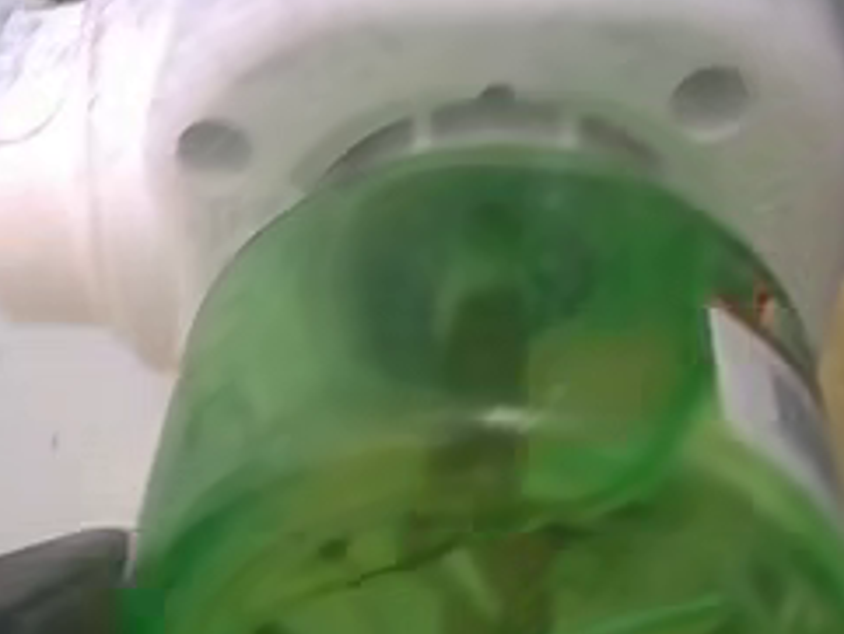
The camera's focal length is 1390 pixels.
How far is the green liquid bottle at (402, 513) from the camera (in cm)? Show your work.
Actual size ≈ 4.2 cm
Edge pixels: (145, 513), (842, 513)
Size in pixels = 842 − 145 = 697 px
Depth = focal length × actual size ÷ size in pixels = 1390 × 4.2 ÷ 697 = 8.4 cm
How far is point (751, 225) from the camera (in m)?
0.102
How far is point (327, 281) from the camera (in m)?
0.090
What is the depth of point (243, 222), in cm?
10.2
